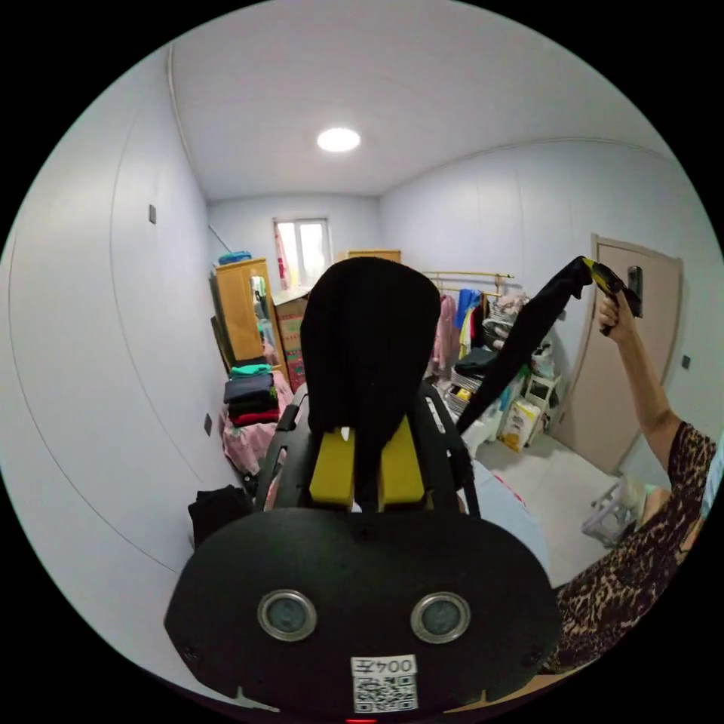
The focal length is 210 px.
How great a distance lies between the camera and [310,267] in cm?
424.2

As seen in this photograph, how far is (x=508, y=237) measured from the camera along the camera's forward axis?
229.0 centimetres

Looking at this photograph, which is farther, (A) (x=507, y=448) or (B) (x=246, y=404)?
(A) (x=507, y=448)

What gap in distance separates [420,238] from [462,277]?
1.327 metres

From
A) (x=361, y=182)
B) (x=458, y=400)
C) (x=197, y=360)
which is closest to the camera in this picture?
(x=197, y=360)

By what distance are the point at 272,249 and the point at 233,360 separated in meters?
2.317

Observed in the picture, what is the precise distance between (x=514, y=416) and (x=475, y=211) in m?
3.152

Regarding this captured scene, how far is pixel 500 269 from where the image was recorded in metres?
2.587

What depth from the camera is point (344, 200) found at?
4031 mm

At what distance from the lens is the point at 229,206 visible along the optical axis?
2.794 metres

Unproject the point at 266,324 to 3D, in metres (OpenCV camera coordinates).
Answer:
(-1.662, -0.745, 3.299)

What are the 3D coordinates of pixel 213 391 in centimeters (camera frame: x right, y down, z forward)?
(-164.2, 24.2, 193.8)

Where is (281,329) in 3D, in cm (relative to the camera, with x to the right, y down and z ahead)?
(-141.5, -67.2, 338.2)

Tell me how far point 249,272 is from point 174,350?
2217 mm

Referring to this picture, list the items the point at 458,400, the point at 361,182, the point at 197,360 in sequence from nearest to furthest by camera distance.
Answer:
the point at 197,360, the point at 458,400, the point at 361,182

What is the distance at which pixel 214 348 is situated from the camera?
7.895 ft

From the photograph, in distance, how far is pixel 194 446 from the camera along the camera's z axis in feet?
3.727

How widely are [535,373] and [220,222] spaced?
5676 mm

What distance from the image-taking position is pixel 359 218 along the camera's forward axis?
4384 millimetres

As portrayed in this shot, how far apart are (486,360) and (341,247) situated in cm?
398.7

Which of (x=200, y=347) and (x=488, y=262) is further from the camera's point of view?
(x=488, y=262)

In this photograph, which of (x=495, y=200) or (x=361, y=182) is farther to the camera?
(x=361, y=182)

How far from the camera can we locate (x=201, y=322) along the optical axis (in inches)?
79.09
